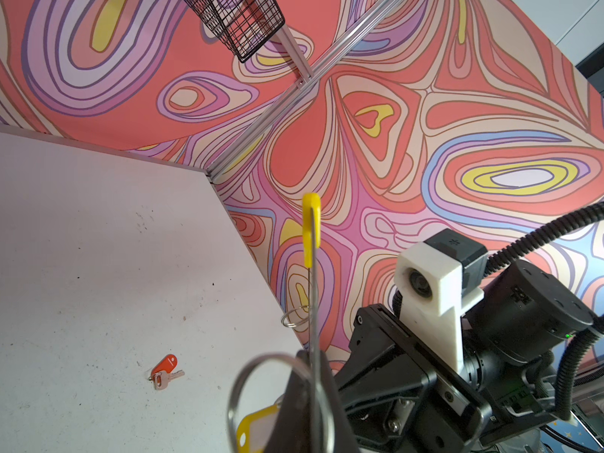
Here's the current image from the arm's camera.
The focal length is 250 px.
range the spot at (87, 133) to the spot at (518, 16) (cm) = 103
direct distance the spot at (148, 350)–the spot at (447, 200) (cm) = 73
the spot at (87, 133) or the spot at (148, 350) in front = spot at (148, 350)
the spot at (127, 226) depth estimate (cm) = 51
